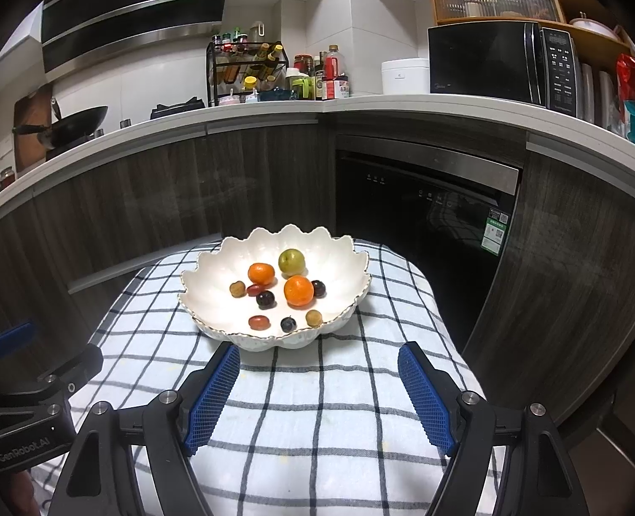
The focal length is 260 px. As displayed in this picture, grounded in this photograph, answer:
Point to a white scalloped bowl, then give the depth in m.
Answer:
[214, 274], 0.425 m

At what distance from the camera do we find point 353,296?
0.360 m

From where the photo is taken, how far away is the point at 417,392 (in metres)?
0.087

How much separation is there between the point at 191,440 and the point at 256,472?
0.187m

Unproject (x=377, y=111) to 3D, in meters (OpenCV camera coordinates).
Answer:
(0.153, -0.379, 0.581)

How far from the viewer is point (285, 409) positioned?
244mm

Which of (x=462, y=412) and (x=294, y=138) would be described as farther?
(x=294, y=138)

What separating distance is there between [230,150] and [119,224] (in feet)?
1.309

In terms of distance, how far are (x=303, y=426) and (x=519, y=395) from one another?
1.719 ft

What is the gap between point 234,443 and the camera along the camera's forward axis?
0.203 m

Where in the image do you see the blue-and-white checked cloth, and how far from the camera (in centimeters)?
(315,425), 22.4 centimeters

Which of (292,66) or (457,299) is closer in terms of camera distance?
(457,299)

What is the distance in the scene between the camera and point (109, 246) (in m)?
0.599

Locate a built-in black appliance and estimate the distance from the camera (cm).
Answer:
(425, 219), 57.9 cm

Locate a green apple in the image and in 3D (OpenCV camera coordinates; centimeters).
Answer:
[292, 262], at (-4.2, 0.7, 43.4)

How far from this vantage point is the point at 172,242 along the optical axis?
28.04 inches

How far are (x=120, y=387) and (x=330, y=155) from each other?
855 millimetres

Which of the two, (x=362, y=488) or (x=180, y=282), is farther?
(x=180, y=282)

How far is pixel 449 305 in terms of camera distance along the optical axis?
577 millimetres

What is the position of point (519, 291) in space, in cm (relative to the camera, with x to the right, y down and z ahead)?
(39.0, 5.7, 38.7)

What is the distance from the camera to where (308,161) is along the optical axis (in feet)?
2.724
